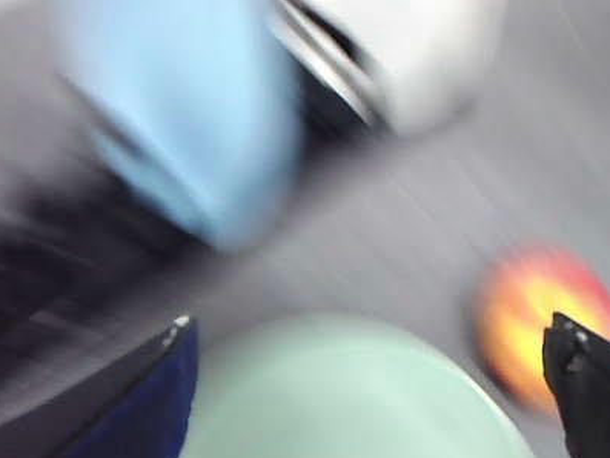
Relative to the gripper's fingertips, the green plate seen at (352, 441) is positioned one centimetre to the left, nineteen centimetres down and twenty centimetres forward.
